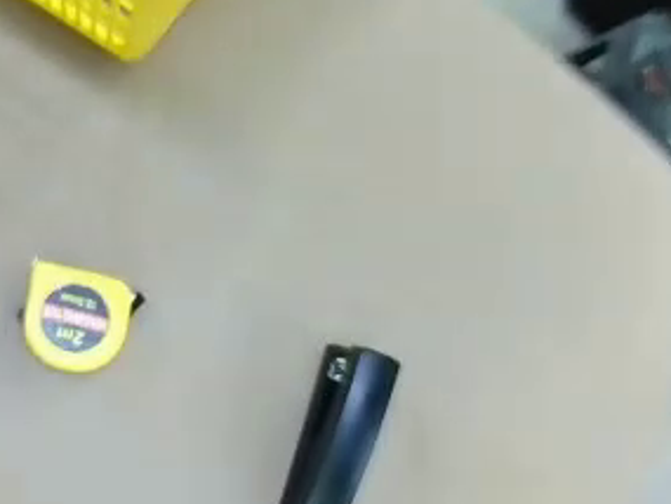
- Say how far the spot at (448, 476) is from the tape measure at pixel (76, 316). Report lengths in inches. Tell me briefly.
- Around 9.6 in.
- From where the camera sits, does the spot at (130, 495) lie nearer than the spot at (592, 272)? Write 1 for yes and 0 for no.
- 1
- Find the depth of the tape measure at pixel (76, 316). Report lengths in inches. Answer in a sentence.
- I'd estimate 18.6 in.
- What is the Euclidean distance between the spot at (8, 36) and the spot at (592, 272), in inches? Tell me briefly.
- Around 16.3 in.
